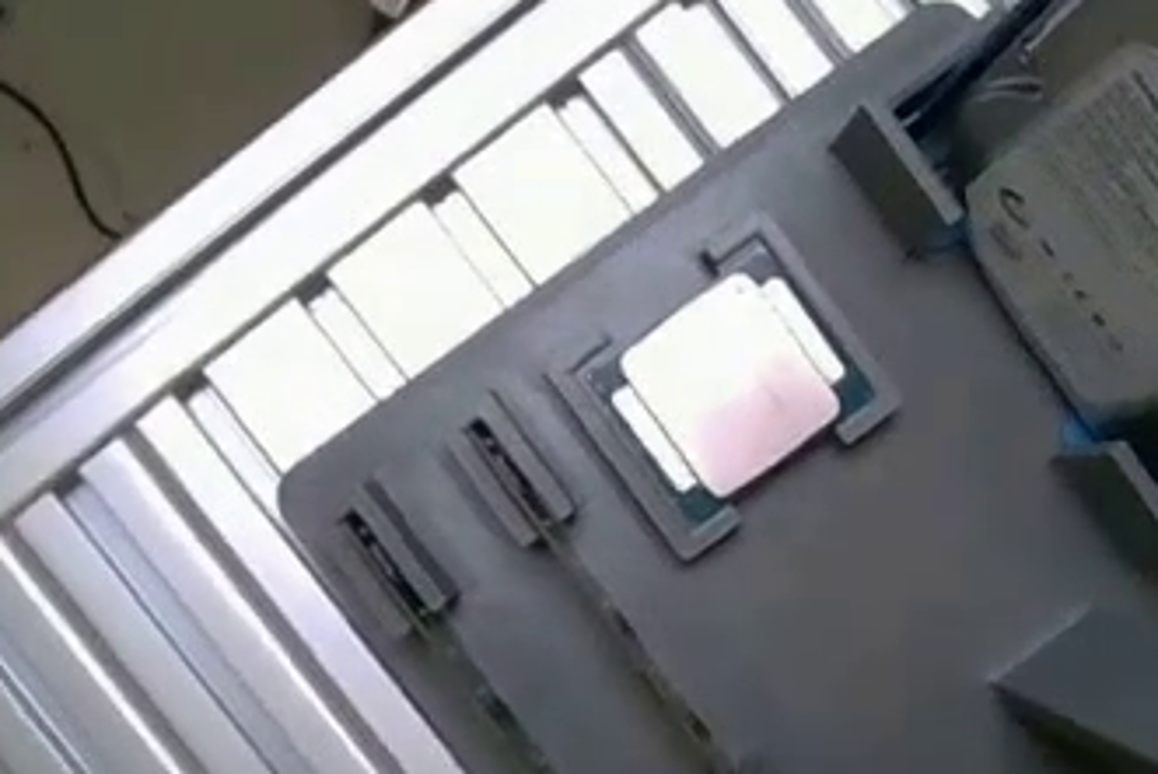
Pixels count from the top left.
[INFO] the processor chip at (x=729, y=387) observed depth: 12.7 in
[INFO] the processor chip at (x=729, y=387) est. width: 2.0 in
